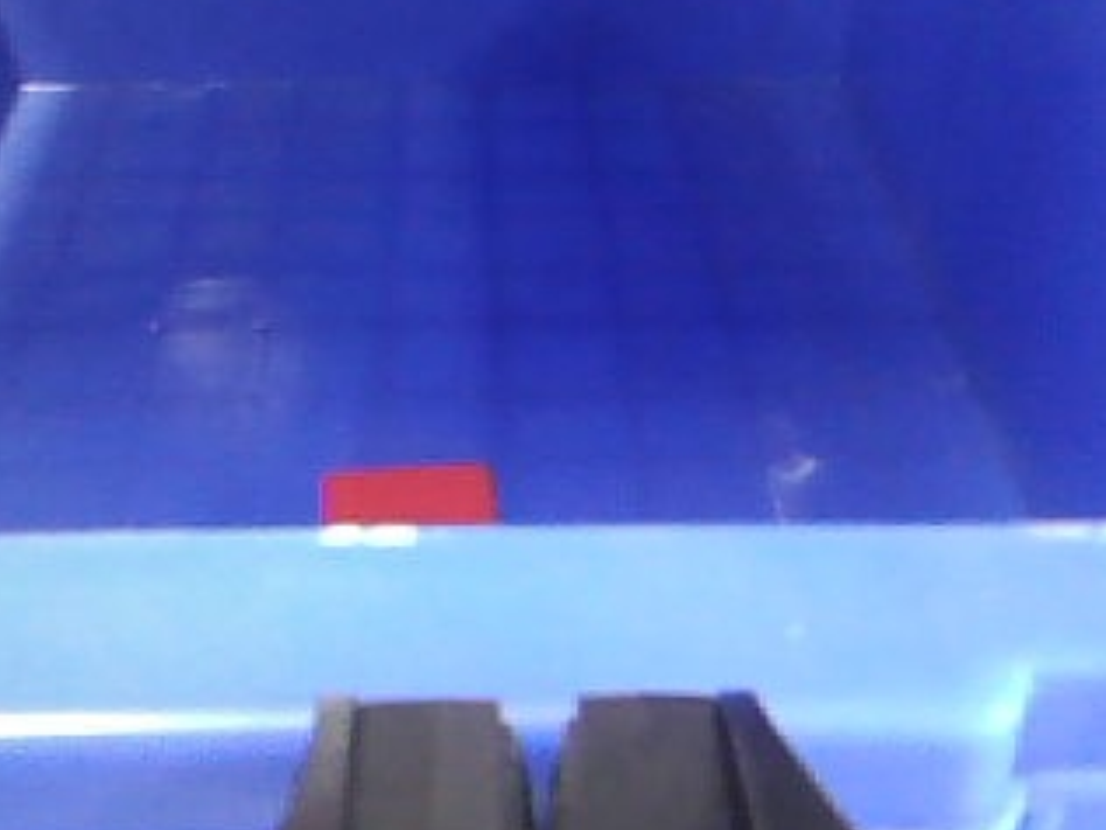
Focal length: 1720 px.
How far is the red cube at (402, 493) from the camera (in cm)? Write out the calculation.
Physical span ≈ 3.7 cm
Edge pixels: (320, 493), (498, 493)
Span in pixels = 498 − 320 = 178 px
Depth = focal length × physical span / span in pixels = 1720 × 3.7 / 178 = 35.8 cm
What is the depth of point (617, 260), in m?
0.503
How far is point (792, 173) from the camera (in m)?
0.547
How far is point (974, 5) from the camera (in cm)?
46.4
